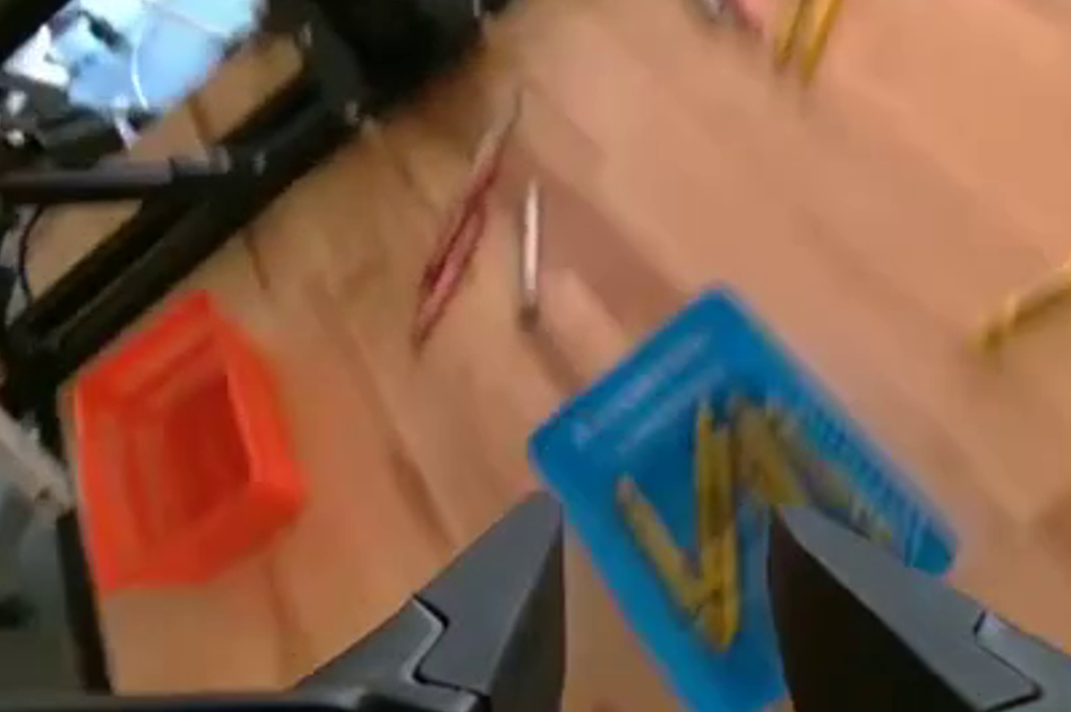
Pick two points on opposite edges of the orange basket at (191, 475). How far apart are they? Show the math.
Physical size ~ 15.8 cm
Edges: (141, 331), (212, 575)
Size in the image = sqrt((212 - 141)**2 + (575 - 331)**2) = 254 px
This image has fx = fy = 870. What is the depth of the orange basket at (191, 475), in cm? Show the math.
Depth = focal length * physical size / size in the image = 870 * 15.8 / 254 = 54.1 cm
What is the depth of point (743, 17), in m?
0.51
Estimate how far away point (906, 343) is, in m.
0.40
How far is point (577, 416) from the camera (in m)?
0.39
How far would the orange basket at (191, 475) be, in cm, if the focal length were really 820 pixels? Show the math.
Depth = focal length * physical size / size in the image = 820 * 15.8 / 254 = 51.0 cm
